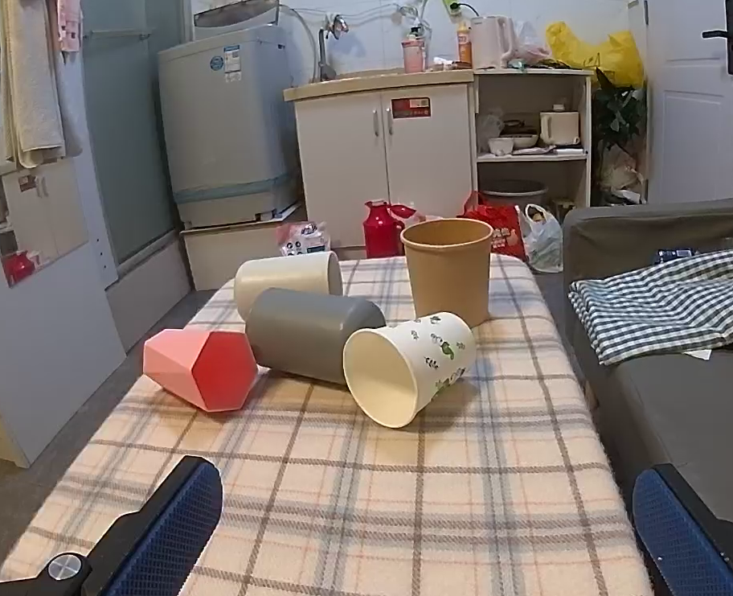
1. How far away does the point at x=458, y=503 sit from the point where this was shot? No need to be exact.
0.3 m
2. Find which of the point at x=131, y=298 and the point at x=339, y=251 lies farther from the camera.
The point at x=339, y=251
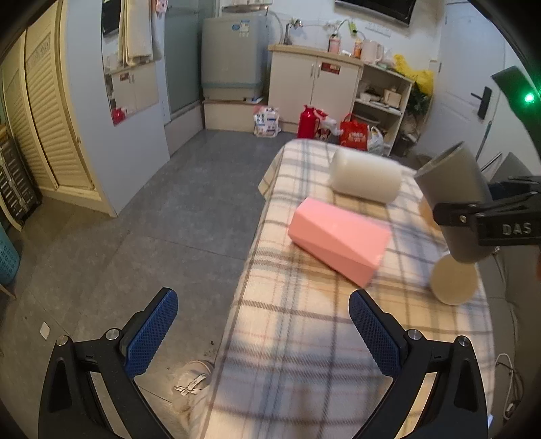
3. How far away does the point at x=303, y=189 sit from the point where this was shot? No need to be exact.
0.3 m
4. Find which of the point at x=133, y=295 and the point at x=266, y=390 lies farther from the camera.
The point at x=133, y=295
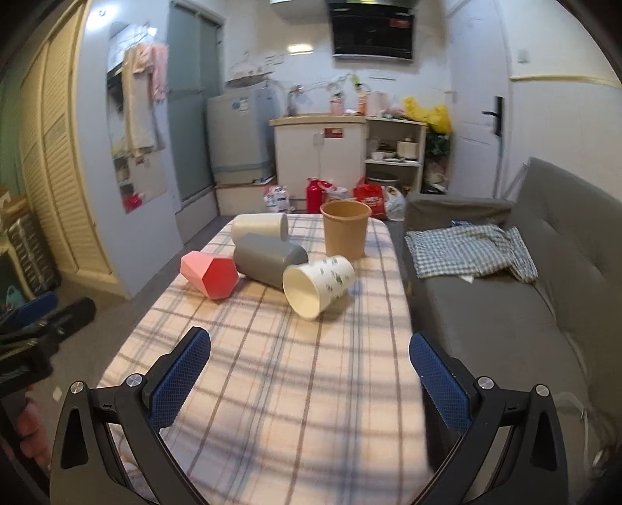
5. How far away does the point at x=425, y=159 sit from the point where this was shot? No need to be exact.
1.8 m
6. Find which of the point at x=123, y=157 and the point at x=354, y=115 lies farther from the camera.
The point at x=354, y=115
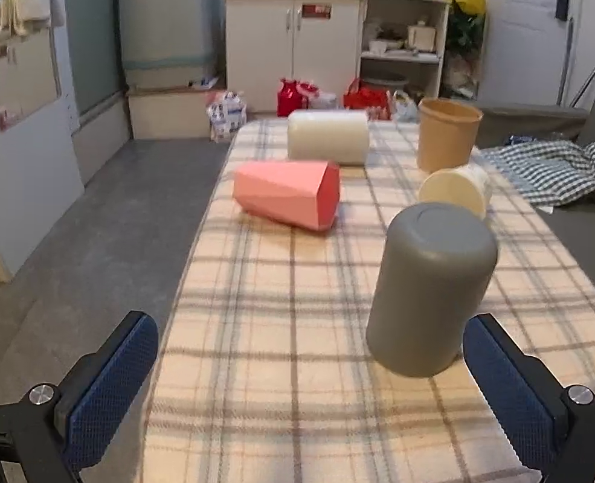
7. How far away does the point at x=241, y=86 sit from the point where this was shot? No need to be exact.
1.9 m
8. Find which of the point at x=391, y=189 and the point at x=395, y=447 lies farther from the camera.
The point at x=391, y=189
